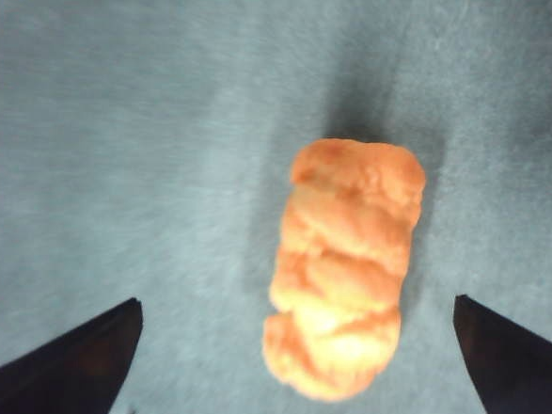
Is the bread @ (340,267) within a radius of 6 centimetres around the gripper fingertips?
Answer:
Yes
